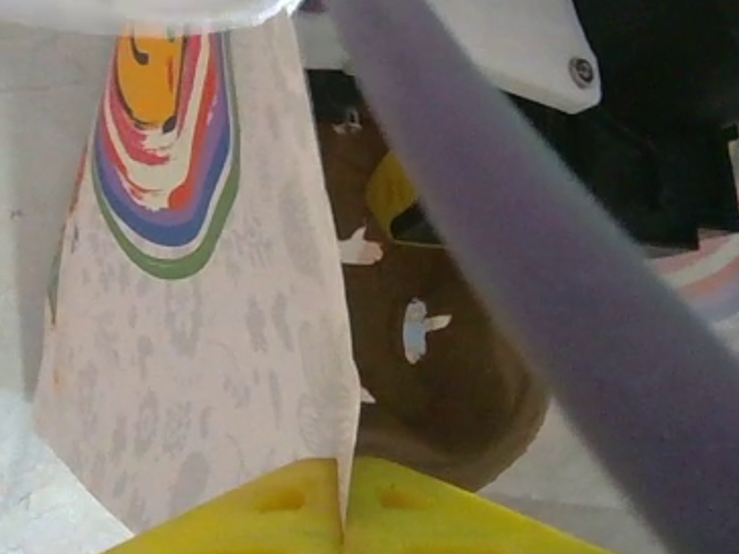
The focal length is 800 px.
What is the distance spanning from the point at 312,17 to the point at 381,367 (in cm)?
16.4

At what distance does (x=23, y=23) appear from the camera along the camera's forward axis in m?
0.323

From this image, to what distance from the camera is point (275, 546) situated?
0.237 ft

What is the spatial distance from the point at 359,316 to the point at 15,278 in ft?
0.482

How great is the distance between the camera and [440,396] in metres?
0.264

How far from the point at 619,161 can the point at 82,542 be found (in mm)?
263

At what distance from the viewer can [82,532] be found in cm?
32.4

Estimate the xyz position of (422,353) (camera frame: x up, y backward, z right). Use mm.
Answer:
(-25, -273, 17)

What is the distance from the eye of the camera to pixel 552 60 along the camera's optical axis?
15.1 cm

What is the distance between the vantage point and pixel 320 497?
8.1cm

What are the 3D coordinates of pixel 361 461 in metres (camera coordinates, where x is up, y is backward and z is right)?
(-0.020, -0.090, -0.001)

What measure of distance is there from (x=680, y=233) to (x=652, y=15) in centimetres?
5.1

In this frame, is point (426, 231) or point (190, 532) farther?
point (426, 231)

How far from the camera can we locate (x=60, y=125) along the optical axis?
1.076 ft

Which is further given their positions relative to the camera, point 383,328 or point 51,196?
point 51,196

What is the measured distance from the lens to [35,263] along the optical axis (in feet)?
1.055

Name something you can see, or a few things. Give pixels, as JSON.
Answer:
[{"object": "bag wall", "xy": [202, 320]}]
